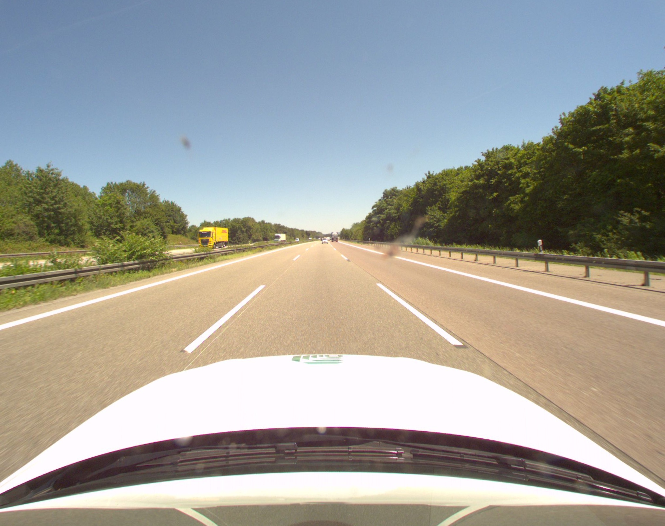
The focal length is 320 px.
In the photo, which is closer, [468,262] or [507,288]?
[507,288]

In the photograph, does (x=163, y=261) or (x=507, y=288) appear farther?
(x=163, y=261)

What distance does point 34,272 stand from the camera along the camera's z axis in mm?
8541

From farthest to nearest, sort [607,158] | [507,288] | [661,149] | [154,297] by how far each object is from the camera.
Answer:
[607,158] → [661,149] → [507,288] → [154,297]

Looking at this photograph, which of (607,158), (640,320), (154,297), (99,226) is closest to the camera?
(640,320)

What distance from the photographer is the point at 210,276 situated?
12926 mm

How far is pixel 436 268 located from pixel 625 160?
48.8 ft

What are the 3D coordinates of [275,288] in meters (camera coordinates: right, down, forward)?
(-1.79, 0.74, 9.76)

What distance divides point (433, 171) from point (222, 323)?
195 ft

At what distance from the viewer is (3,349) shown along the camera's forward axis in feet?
14.2

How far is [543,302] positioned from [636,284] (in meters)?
5.15

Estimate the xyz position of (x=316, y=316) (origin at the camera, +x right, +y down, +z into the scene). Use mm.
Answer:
(-337, 1015, 6304)

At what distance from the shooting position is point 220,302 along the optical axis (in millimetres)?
7571

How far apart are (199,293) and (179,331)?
12.8 ft

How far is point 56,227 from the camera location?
35360mm

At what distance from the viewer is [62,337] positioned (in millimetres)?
4915

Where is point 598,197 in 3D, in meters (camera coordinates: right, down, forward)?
(17.47, -4.36, 21.75)

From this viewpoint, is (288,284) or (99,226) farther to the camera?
(99,226)

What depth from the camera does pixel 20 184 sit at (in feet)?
123

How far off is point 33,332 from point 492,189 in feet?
129

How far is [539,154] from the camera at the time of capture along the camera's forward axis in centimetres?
3003

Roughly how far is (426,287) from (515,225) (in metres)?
25.5

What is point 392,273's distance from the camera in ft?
45.1
